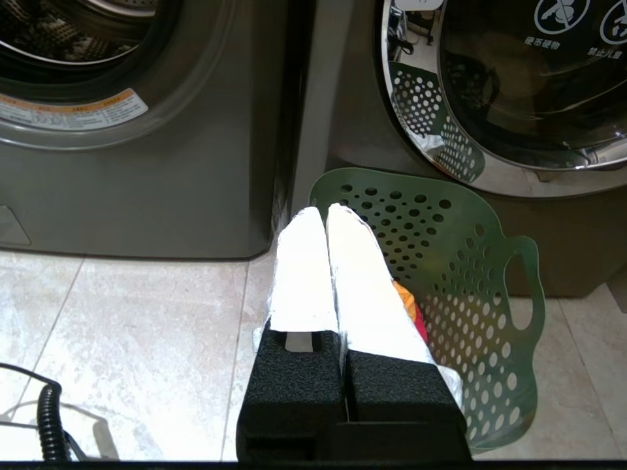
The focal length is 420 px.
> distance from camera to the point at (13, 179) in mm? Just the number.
665
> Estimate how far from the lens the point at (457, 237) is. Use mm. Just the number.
695
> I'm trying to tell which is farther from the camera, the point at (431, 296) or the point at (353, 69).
point at (431, 296)
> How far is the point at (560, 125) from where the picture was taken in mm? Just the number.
587
